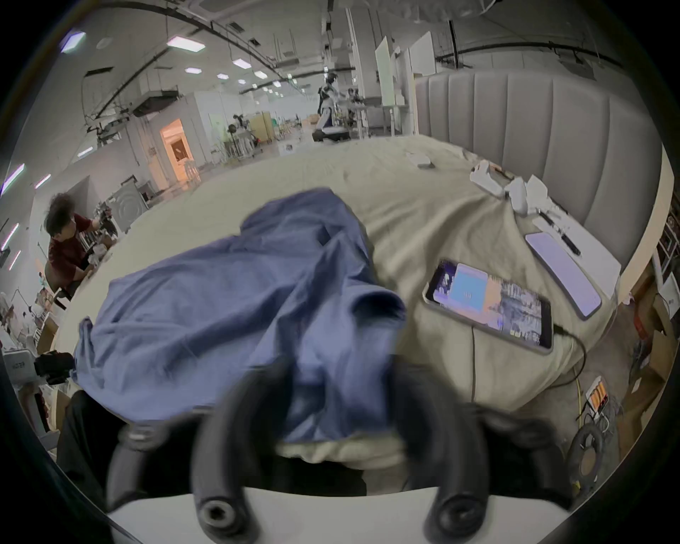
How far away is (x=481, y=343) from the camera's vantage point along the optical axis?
0.468ft

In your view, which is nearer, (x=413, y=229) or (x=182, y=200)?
(x=413, y=229)

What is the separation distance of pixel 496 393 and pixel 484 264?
0.15 meters

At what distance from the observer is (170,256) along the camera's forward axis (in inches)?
12.78

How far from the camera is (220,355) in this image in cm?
19.0

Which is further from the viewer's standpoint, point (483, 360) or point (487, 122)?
point (487, 122)

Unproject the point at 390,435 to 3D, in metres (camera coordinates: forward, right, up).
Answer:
(0.113, 0.037, -0.120)

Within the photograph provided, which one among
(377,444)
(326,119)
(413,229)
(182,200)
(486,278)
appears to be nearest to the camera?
(377,444)

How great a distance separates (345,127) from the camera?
323.0 cm

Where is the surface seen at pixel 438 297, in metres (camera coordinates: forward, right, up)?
(0.180, 0.096, -0.024)

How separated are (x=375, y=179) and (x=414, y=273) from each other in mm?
309

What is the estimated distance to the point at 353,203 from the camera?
1.163ft

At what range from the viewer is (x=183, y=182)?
4662mm

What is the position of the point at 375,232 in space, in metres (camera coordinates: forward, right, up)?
(0.277, 0.049, 0.056)

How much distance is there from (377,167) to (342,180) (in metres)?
0.12

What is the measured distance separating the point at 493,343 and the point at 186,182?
7.11 metres

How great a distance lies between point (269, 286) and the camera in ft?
0.79

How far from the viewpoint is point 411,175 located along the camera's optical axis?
429mm

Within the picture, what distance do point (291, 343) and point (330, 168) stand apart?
1.713 feet

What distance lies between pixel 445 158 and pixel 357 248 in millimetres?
534

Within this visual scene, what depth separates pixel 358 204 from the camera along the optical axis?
1.132ft

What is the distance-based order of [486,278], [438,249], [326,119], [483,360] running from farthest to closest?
1. [326,119]
2. [438,249]
3. [486,278]
4. [483,360]

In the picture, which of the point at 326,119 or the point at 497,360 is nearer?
the point at 497,360
